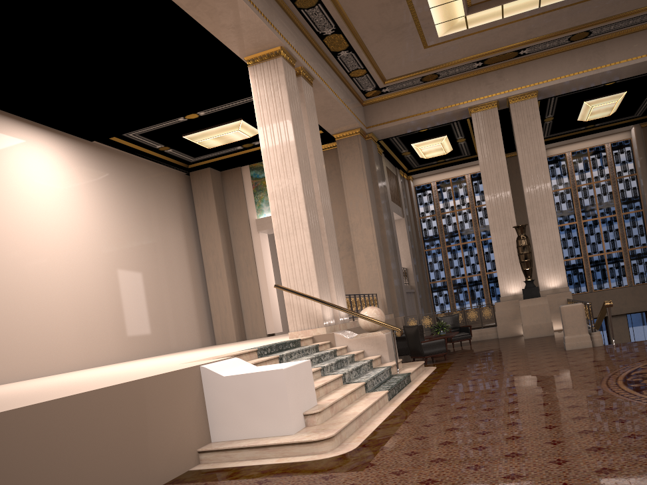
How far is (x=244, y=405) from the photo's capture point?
5.82 meters

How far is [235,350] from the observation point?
9092 mm

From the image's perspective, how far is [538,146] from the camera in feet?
52.4

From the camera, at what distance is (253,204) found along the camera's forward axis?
18477 mm

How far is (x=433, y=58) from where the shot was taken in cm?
1543

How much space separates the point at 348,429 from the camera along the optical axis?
5.86 metres

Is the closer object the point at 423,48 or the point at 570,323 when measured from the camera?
the point at 570,323

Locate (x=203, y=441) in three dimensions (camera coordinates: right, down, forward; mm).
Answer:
(-1223, 2014, 5760)

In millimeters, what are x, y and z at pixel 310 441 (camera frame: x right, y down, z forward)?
(-118, 1842, 5268)

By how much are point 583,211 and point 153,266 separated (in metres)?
15.8

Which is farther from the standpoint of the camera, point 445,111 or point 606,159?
point 606,159

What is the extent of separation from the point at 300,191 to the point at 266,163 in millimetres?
872

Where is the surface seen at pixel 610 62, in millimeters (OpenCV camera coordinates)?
(7246, -4508, 15440)

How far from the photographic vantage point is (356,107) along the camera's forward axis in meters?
16.4

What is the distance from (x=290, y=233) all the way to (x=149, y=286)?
6.10 metres

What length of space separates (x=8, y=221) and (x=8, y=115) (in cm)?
224

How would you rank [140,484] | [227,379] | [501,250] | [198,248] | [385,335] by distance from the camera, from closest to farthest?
[140,484]
[227,379]
[385,335]
[501,250]
[198,248]

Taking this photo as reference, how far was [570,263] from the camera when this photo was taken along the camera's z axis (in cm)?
2226

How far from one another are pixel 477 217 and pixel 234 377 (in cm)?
1908

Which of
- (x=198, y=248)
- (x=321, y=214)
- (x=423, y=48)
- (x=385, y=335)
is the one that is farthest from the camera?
(x=198, y=248)

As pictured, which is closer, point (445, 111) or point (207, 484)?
point (207, 484)

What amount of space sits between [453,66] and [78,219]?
33.2 ft

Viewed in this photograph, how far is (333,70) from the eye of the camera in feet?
48.1
